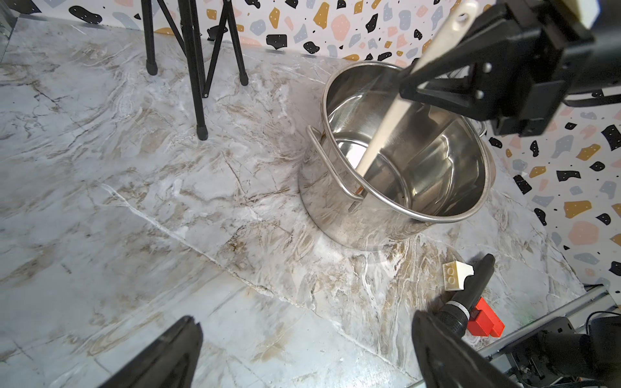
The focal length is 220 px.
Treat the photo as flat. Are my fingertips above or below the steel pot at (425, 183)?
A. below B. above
A.

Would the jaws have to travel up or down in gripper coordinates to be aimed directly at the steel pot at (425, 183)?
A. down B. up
A.

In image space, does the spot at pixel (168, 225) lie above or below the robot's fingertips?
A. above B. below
A.

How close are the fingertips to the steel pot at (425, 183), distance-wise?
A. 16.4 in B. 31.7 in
A.

